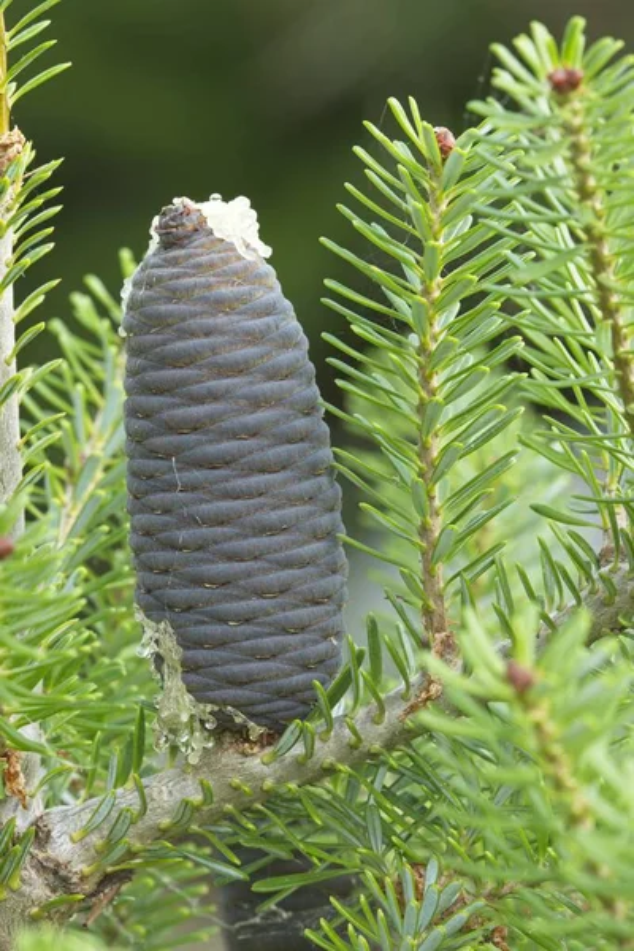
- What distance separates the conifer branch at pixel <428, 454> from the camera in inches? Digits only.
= 11.7
